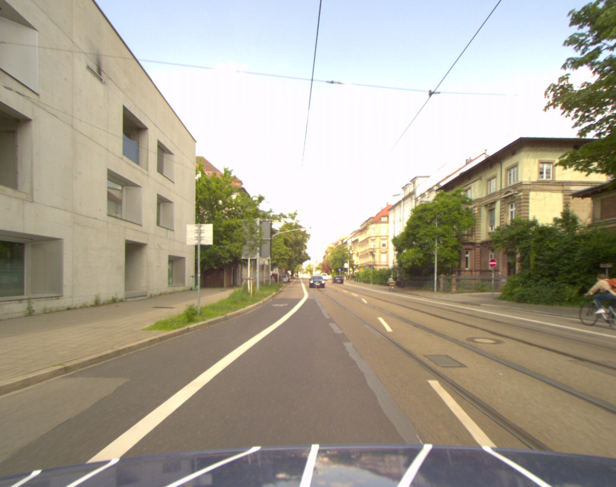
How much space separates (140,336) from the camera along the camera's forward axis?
8.64 metres

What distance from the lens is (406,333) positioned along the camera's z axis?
8.81 meters

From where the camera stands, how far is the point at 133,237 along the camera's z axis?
58.1 feet

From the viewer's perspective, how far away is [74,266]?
1316 centimetres

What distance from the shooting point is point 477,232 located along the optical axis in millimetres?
35116

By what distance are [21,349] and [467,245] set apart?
120 ft

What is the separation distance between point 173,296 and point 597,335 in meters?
20.6

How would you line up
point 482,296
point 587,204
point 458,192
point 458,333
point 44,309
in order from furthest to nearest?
point 458,192 → point 587,204 → point 482,296 → point 44,309 → point 458,333

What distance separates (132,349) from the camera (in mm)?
7329

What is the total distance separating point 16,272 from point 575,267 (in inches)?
971

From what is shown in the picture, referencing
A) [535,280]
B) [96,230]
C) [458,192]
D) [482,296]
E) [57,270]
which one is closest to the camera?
[57,270]

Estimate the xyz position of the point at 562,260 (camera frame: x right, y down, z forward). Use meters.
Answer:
(13.77, 0.96, 17.65)

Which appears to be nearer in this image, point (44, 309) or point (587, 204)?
point (44, 309)

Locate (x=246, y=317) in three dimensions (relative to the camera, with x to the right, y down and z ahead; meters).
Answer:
(-2.51, 3.08, 13.55)

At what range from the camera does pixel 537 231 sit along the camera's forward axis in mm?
18949

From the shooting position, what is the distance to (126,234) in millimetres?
16976

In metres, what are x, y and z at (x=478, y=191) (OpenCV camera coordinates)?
(18.22, -5.40, 35.82)

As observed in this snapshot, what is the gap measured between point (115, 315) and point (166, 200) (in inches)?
449

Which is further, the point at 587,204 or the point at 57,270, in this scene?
the point at 587,204

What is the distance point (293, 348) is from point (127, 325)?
19.4 feet

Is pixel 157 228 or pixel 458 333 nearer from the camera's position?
pixel 458 333

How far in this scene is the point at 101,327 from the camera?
969cm

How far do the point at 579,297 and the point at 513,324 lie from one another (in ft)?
30.9
